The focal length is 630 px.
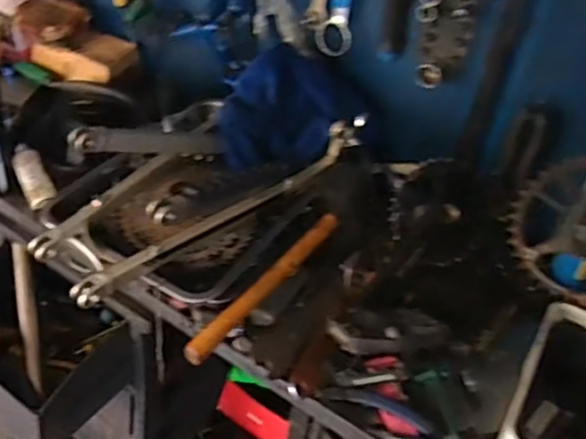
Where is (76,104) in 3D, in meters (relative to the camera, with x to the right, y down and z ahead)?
(-0.380, -0.202, 1.067)

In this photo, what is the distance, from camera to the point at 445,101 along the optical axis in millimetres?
886

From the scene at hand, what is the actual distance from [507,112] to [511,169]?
7.9cm

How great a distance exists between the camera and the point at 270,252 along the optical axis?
833mm

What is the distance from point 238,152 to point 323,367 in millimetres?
312

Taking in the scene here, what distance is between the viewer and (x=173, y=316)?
777mm

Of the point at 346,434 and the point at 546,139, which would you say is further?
the point at 546,139

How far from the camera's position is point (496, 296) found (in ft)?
2.86

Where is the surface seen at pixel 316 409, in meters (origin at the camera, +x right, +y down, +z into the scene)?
(0.024, 0.213, 0.731)

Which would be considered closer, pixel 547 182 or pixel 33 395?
pixel 547 182

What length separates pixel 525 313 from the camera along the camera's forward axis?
86.8 centimetres

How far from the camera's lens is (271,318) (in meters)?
0.80

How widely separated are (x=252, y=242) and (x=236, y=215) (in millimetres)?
40

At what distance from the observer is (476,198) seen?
91.1 centimetres

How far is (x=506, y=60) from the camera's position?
841mm

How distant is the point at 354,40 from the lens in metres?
0.91

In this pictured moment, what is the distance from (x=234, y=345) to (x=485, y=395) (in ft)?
0.98

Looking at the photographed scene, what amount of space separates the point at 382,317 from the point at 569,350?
23.5cm

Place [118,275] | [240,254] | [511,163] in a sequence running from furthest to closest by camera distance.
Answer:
[511,163] → [240,254] → [118,275]

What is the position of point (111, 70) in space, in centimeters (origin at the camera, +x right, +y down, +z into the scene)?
(-33.8, -27.8, 114.1)

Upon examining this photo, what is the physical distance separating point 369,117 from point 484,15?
0.657ft

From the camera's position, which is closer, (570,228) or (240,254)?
(570,228)

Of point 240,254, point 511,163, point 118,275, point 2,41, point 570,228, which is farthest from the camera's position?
point 2,41
